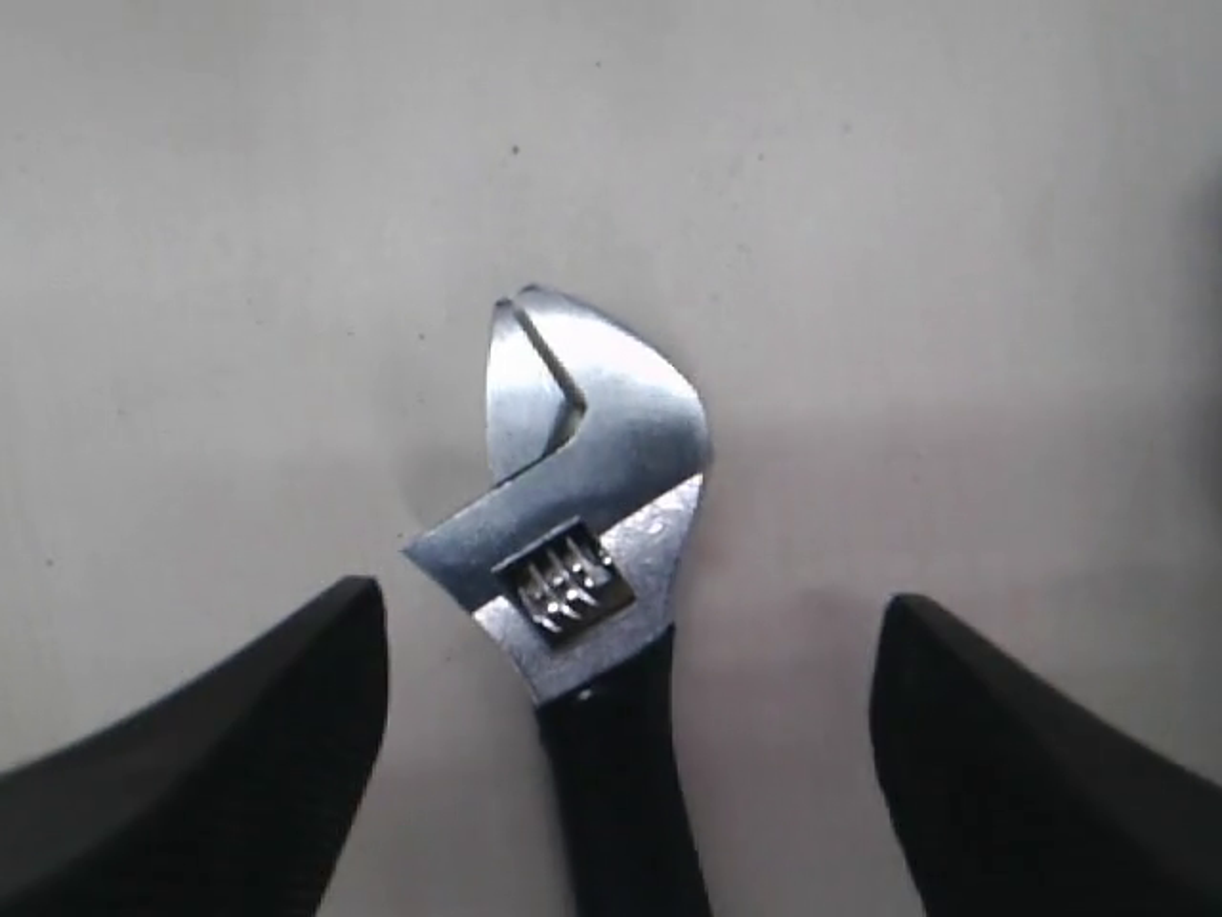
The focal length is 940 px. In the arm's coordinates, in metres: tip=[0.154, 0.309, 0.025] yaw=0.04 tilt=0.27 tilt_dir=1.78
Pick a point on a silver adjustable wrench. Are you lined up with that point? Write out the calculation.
Silver adjustable wrench: at (562, 558)
Spot straight below the gripper: (623, 630)
Offset right in the picture ≈ -0.010 m
Offset up in the picture ≈ 0.011 m
Picture right, in the arm's axes = (cos(yaw), sin(yaw)) = (cos(0.04), sin(0.04)) = (0.999, 0.040)
Picture up, in the arm's axes = (-sin(yaw), cos(yaw)) = (-0.040, 0.999)
Move = offset right · picture right + offset up · picture up = -0.010 · (0.999, 0.040) + 0.011 · (-0.040, 0.999) = (-0.010, 0.011) m
Target = tip + move = (0.154, 0.309) + (-0.010, 0.011) = (0.144, 0.320) m
Length of the move = √((-0.010)² + 0.011²) = 0.015 m
Lined up (within 0.02 m)? 0.015 < 0.02, so yes
